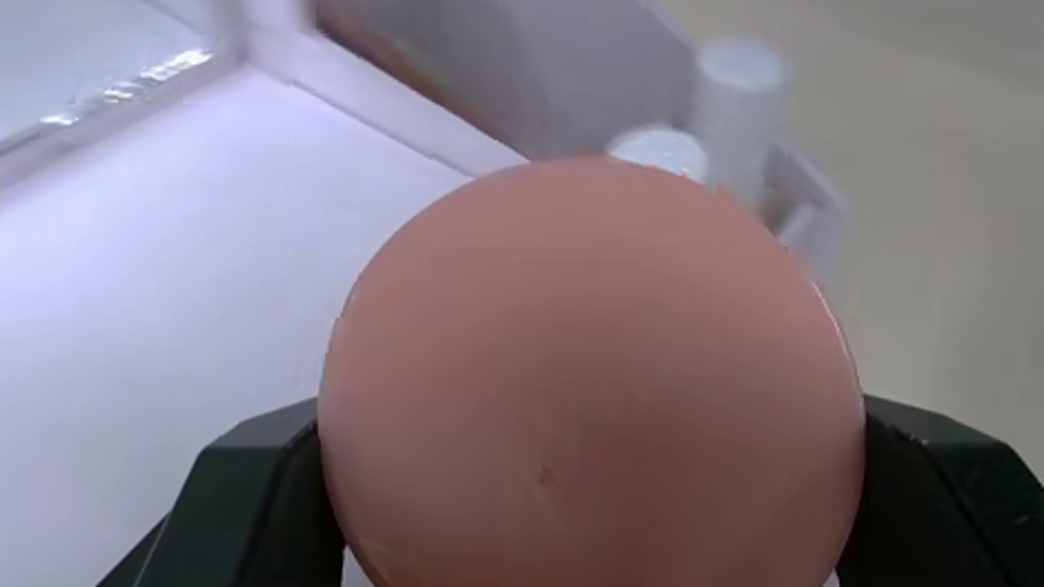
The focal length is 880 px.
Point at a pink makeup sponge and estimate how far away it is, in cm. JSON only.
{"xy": [595, 421], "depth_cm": 8.3}
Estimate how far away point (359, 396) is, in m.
0.088
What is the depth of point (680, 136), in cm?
21.1
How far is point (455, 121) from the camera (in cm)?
19.5
